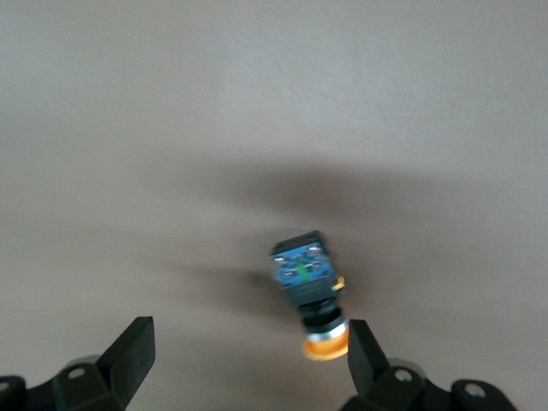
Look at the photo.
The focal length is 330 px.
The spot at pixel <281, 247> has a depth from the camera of two hundred twenty-eight millimetres.
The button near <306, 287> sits two hundred fifteen millimetres from the camera.
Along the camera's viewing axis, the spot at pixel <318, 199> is two hundred twenty-six millimetres out.
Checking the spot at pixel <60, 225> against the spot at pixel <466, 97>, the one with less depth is the spot at pixel <466, 97>.
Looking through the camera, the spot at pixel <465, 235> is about two hundred seventeen millimetres away.
